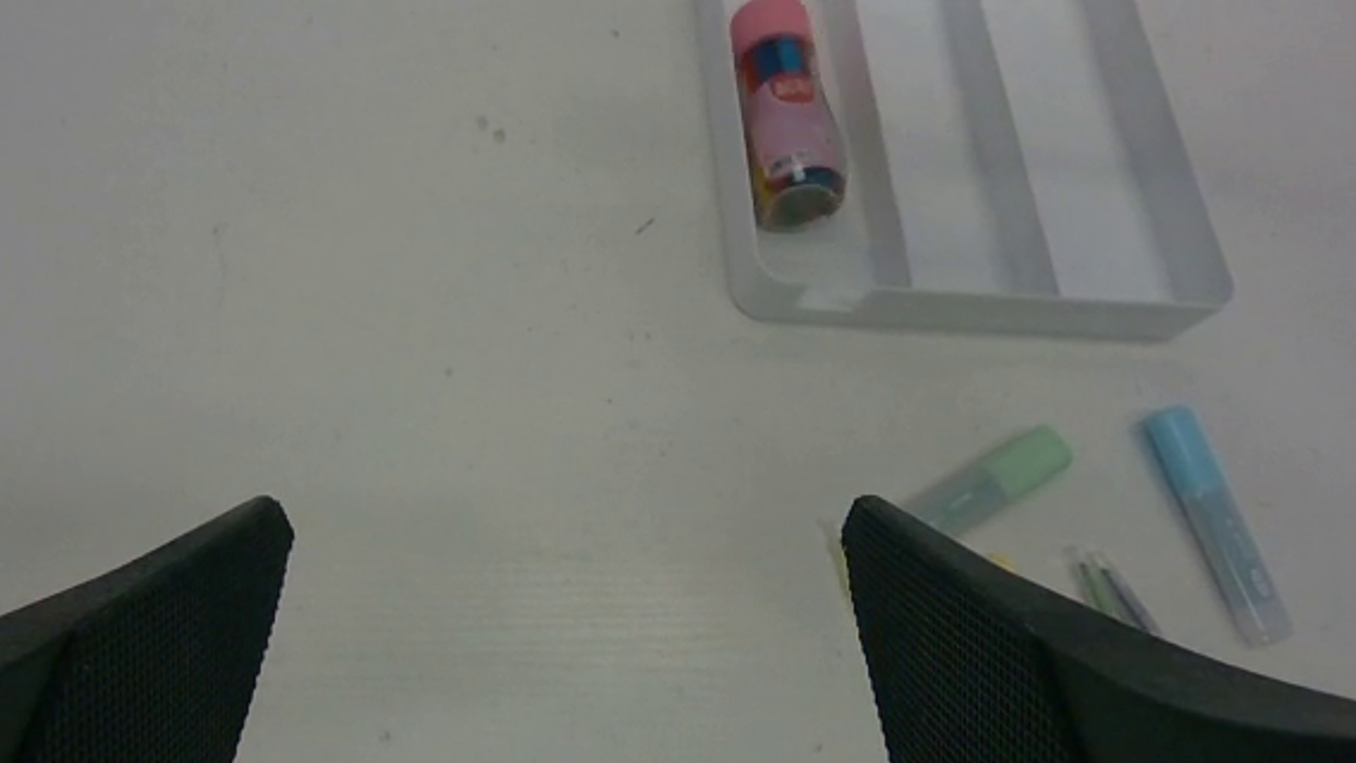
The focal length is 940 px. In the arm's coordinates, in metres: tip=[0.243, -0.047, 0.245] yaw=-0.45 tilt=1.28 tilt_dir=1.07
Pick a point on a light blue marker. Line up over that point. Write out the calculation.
Light blue marker: pixel (1213, 556)
Going straight down, the gripper lands at: (468, 722)
Error right in the image ≈ 0.354 m
Error up in the image ≈ 0.082 m
Image right, in the arm's axes = (cos(yaw), sin(yaw)) = (cos(-0.45), sin(-0.45)) = (0.900, -0.435)
Image up, in the arm's axes = (-sin(yaw), cos(yaw)) = (0.435, 0.900)
Move = error right · image right + error up · image up = 0.354 · (0.900, -0.435) + 0.082 · (0.435, 0.900) = (0.354, -0.080) m
New position = tip + move = (0.243, -0.047) + (0.354, -0.080) = (0.597, -0.127) m
Length of the move = √(0.354² + (-0.080)²) = 0.363 m
Lined up already (within 0.02 m)? 0.363 ≥ 0.02, so no
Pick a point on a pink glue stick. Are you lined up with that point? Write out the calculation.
Pink glue stick: pixel (788, 106)
Going straight down, the gripper lands at: (468, 722)
Error right in the image ≈ 0.134 m
Error up in the image ≈ 0.281 m
Image right, in the arm's axes = (cos(yaw), sin(yaw)) = (cos(-0.45), sin(-0.45)) = (0.900, -0.435)
Image up, in the arm's axes = (-sin(yaw), cos(yaw)) = (0.435, 0.900)
Move = error right · image right + error up · image up = 0.134 · (0.900, -0.435) + 0.281 · (0.435, 0.900) = (0.243, 0.195) m
New position = tip + move = (0.243, -0.047) + (0.243, 0.195) = (0.486, 0.148) m
Length of the move = √(0.243² + 0.195²) = 0.312 m
Lined up (within 0.02 m)? 0.312 ≥ 0.02, so no
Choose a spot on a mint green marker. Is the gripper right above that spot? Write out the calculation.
Mint green marker: pixel (991, 474)
Going straight down, the gripper lands at: (468, 722)
Error right in the image ≈ 0.235 m
Error up in the image ≈ 0.112 m
Image right, in the arm's axes = (cos(yaw), sin(yaw)) = (cos(-0.45), sin(-0.45)) = (0.900, -0.435)
Image up, in the arm's axes = (-sin(yaw), cos(yaw)) = (0.435, 0.900)
Move = error right · image right + error up · image up = 0.235 · (0.900, -0.435) + 0.112 · (0.435, 0.900) = (0.260, -0.001) m
New position = tip + move = (0.243, -0.047) + (0.260, -0.001) = (0.503, -0.048) m
Length of the move = √(0.260² + (-0.001)²) = 0.260 m
Lined up (within 0.02 m)? 0.260 ≥ 0.02, so no
